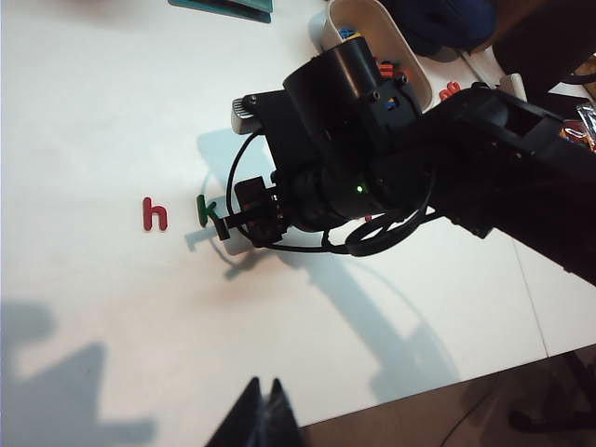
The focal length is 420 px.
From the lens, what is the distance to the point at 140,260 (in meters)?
0.390

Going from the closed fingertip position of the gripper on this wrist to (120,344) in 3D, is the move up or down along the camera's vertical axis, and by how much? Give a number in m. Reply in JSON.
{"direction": "down", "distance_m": 0.064}

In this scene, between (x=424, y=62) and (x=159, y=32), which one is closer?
(x=159, y=32)

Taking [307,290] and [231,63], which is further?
[231,63]

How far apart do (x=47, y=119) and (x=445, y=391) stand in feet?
4.478

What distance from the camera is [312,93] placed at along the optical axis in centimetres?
25.9

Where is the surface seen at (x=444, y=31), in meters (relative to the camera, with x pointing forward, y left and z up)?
(0.620, -0.202, 0.282)

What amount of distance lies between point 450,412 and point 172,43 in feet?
4.403

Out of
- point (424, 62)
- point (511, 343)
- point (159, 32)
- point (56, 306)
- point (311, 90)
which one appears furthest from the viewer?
point (424, 62)

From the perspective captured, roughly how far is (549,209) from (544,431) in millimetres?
1644

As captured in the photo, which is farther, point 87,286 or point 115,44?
point 115,44

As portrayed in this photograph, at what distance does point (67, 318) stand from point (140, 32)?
1.015 ft

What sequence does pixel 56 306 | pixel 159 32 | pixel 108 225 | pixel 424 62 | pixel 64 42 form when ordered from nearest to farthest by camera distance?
pixel 56 306 → pixel 108 225 → pixel 64 42 → pixel 159 32 → pixel 424 62

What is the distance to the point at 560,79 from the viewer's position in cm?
76.2

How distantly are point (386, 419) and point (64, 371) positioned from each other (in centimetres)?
111.2

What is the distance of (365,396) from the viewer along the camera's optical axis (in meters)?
0.447

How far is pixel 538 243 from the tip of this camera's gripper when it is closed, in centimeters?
17.0

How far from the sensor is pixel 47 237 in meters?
0.362

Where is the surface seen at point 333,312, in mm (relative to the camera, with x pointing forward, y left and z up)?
(462, -31, -96)

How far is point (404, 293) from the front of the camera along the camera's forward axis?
1.683ft

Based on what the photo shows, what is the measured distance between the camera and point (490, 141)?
0.200 metres

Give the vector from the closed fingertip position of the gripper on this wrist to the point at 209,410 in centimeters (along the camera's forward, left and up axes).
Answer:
(28.1, 7.7, -12.7)

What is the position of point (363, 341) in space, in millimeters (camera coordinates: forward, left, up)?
(467, -64, -129)

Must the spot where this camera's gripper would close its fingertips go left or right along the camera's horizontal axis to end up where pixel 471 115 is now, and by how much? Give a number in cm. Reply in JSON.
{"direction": "right", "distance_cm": 9.1}

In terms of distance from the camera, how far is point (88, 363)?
34.6 cm

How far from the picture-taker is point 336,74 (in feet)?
0.824

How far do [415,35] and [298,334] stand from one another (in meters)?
0.478
